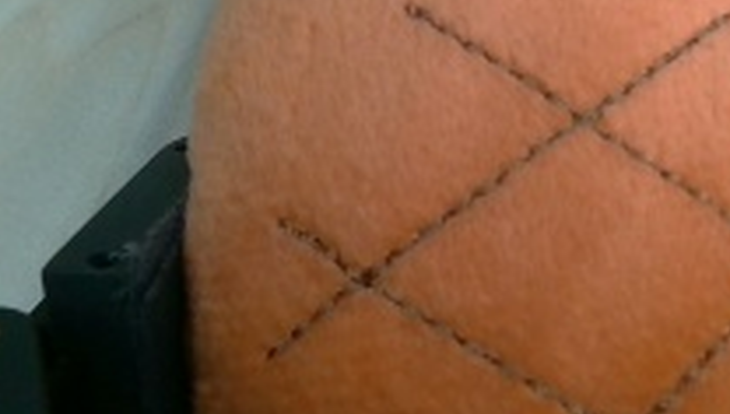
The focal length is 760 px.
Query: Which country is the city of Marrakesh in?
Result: Marrakesh is in Morocco.
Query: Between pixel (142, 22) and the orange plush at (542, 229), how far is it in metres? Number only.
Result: 0.115
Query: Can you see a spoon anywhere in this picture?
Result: No, there isn't one.
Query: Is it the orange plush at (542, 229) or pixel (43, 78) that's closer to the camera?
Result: orange plush at (542, 229)
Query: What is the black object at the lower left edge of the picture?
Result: Part of the gripper
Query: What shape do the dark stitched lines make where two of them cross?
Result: They make an X shape where they cross.
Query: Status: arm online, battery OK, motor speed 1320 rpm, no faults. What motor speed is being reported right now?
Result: The reported motor speed is 1320 rpm.
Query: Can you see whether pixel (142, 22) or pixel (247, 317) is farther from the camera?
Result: pixel (142, 22)
